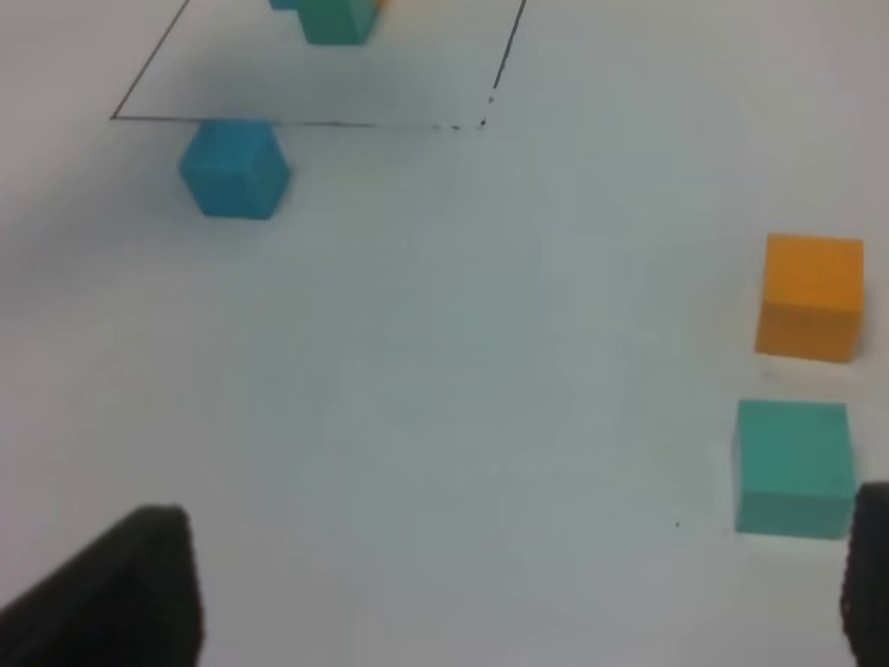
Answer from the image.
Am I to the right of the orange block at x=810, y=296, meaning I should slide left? no
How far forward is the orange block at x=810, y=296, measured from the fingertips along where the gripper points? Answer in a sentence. The forward offset of the orange block at x=810, y=296 from the gripper's fingertips along the approach axis is 0.257 m.
